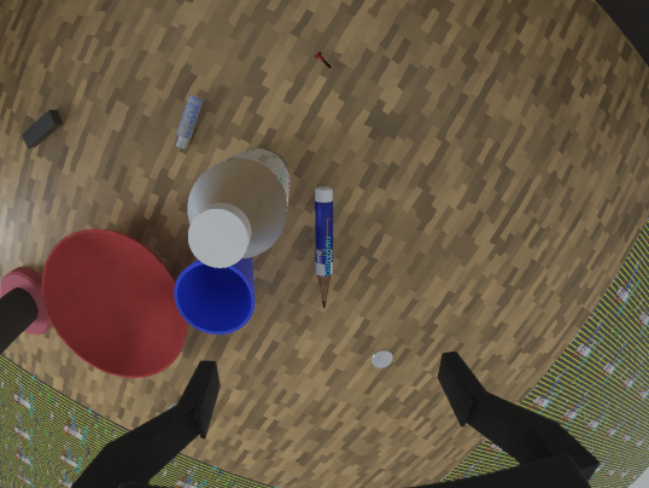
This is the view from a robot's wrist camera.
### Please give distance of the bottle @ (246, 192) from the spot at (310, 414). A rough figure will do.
Approximately 35 cm.

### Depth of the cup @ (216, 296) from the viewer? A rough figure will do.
Estimated at 35 cm.

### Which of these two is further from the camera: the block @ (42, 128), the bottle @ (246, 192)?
That would be the block.

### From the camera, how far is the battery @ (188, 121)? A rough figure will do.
31 cm, roughly.

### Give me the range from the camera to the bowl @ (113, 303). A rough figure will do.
Depth: 37 cm.

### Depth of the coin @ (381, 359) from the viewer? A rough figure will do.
Its depth is about 42 cm.

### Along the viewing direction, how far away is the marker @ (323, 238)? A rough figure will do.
Approximately 35 cm.

